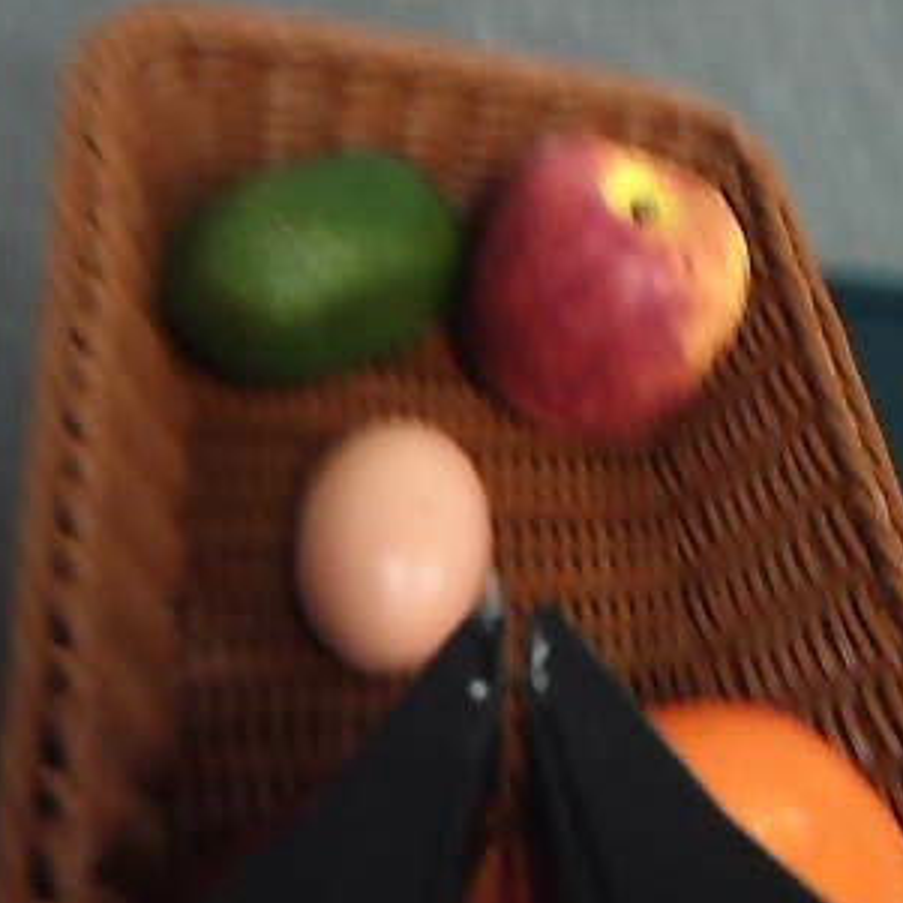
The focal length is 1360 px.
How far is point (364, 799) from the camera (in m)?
0.09
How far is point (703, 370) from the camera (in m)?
0.35
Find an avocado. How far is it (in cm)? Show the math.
Location: (316, 265)
Opposite edges: (167, 312), (456, 222)
Span in the image = √((456 − 167)² + (312 − 222)²) = 303 px
Actual span ≈ 7.5 cm
Distance from the camera = focal length × actual span / span in the image = 1360 × 7.5 / 303 = 33.7 cm
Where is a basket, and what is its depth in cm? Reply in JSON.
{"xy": [175, 715], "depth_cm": 28.7}
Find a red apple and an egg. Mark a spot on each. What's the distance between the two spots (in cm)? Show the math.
Red apple: pixel (610, 259), depth ≈ 32.5 cm
Egg: pixel (397, 520), depth ≈ 29.4 cm
Offset in the image plane ≈ 7.5 cm
Depth offset = 32.5 − 29.4 = 3.1 cm
Straight-line distance = √(offset in the image plane² + depth offset²) = √(7.5² + 3.1²) = 8.1 cm
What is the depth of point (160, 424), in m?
0.31
